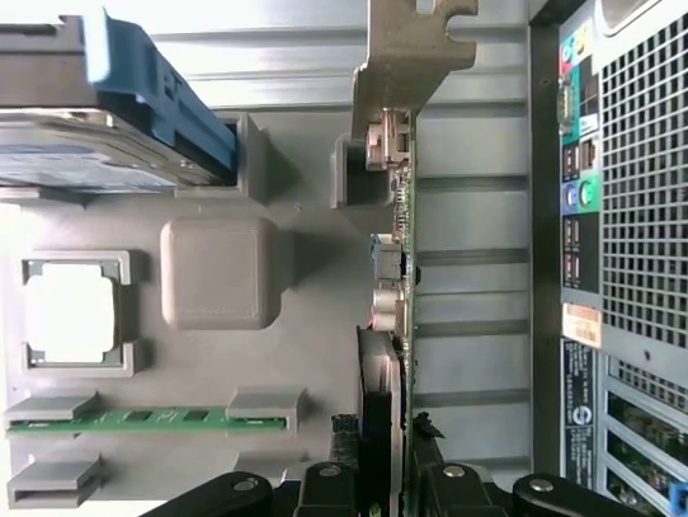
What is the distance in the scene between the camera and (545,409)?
26.1 cm

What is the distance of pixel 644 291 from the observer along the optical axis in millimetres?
185

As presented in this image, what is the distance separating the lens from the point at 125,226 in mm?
266

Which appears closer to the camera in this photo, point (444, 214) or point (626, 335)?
point (626, 335)

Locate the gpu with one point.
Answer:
[391, 287]

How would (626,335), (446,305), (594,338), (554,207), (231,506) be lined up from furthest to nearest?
1. (446,305)
2. (554,207)
3. (594,338)
4. (626,335)
5. (231,506)

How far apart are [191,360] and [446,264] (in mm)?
148

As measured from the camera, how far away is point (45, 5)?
0.895ft

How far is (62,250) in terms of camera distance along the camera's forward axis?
0.863 ft

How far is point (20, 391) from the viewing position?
26.9 cm

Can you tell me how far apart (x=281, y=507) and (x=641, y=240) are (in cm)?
16.5

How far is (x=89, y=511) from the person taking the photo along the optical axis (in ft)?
0.913

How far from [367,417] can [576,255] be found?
0.158 m

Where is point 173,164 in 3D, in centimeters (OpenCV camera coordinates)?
(-6.0, -3.3, 17.9)

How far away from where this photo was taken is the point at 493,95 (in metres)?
0.271

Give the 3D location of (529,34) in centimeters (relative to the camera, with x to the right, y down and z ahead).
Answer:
(9.5, -11.4, 25.5)

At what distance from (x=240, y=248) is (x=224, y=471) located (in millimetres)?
194

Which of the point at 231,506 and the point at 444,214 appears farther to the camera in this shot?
the point at 444,214
